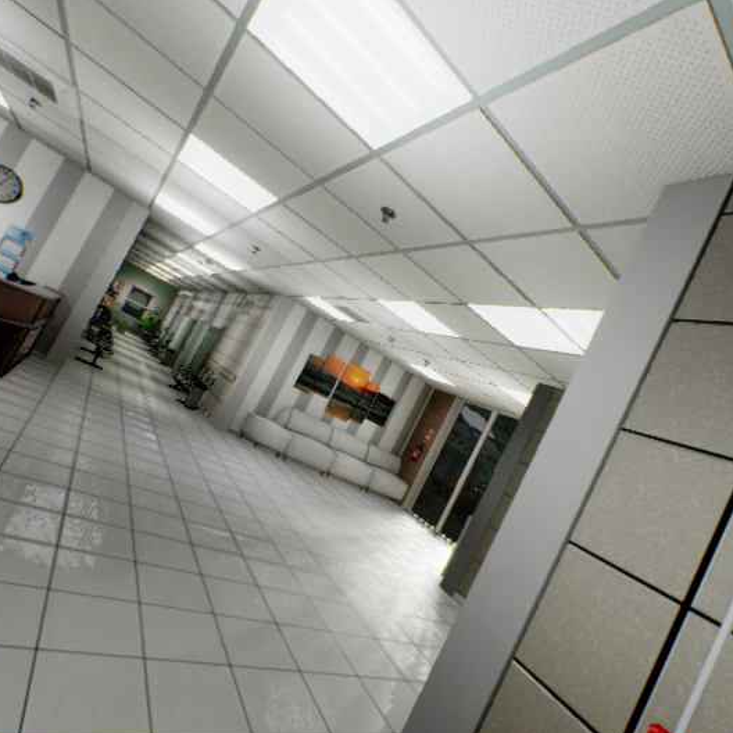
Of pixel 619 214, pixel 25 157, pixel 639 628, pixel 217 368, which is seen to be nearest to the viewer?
pixel 639 628

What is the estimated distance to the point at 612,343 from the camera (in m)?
1.93

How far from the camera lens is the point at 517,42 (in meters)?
1.85

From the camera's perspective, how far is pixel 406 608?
4.73 m

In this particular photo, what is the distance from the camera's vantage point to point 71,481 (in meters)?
3.97

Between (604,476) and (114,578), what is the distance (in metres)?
3.00

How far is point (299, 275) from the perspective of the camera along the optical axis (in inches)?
299

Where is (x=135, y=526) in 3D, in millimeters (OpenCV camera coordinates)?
(-1925, 1350, 3690)

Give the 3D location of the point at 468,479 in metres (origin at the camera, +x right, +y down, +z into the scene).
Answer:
(2.45, 2.72, 10.36)

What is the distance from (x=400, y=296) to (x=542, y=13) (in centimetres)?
418

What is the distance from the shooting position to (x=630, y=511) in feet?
5.17

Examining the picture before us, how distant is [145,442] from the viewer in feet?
20.3

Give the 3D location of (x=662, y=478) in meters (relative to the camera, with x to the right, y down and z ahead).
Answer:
(1.07, 0.41, 1.55)

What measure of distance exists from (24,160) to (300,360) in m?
5.90

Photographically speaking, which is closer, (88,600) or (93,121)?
(88,600)

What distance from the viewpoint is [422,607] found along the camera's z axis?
501 cm

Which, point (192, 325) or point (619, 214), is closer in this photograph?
point (619, 214)

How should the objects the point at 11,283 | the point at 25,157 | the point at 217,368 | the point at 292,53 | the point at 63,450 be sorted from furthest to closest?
the point at 217,368 → the point at 25,157 → the point at 11,283 → the point at 63,450 → the point at 292,53

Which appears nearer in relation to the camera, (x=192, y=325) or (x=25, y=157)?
(x=25, y=157)

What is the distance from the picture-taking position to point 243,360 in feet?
34.1

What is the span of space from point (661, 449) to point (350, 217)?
341 centimetres

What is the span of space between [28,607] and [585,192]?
367 centimetres

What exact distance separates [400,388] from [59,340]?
7.56 metres
